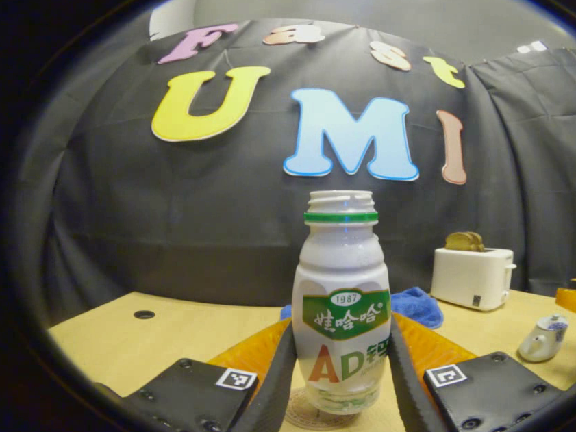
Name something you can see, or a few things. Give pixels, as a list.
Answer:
- round brown coaster (314,417)
- uncapped white plastic water bottle (341,292)

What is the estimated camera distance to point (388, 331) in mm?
96

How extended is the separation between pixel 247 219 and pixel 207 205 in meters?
0.117

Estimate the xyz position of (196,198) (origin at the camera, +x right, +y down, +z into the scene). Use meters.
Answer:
(-0.247, -0.051, 0.554)

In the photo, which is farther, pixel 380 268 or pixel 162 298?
pixel 162 298

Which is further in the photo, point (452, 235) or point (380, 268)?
point (452, 235)

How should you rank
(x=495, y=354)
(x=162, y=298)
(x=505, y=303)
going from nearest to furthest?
(x=495, y=354)
(x=505, y=303)
(x=162, y=298)

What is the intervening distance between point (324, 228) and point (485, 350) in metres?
0.400

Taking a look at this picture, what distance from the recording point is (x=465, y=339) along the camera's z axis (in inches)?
9.76

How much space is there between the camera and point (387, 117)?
23.24 inches

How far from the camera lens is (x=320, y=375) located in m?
0.093

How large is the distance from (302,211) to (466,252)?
45.3 cm

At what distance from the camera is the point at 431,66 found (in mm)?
671

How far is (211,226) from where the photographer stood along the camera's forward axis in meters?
0.547

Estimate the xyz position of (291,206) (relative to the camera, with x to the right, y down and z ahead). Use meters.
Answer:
(0.008, -0.027, 0.552)

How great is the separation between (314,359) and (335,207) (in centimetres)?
9.2

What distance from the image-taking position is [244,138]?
568mm

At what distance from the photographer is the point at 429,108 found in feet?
2.028
